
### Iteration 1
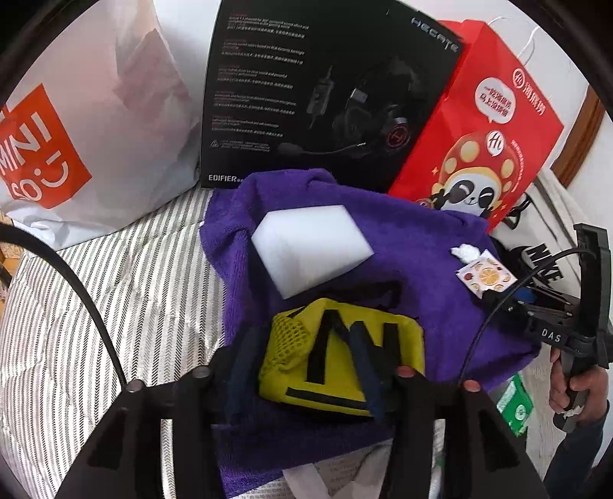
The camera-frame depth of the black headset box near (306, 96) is 0.159 metres.

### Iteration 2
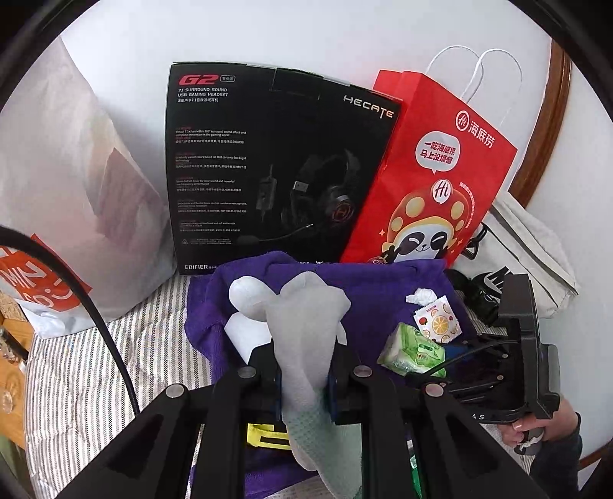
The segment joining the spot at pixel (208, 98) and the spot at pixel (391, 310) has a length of 0.313 metres.
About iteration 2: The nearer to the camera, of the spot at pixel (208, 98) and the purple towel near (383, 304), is the spot at pixel (208, 98).
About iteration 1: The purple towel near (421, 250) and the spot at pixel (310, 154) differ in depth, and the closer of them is the spot at pixel (310, 154).
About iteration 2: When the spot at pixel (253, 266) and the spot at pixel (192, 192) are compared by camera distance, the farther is the spot at pixel (253, 266).
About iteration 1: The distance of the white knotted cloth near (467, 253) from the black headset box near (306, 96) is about 0.265 metres.
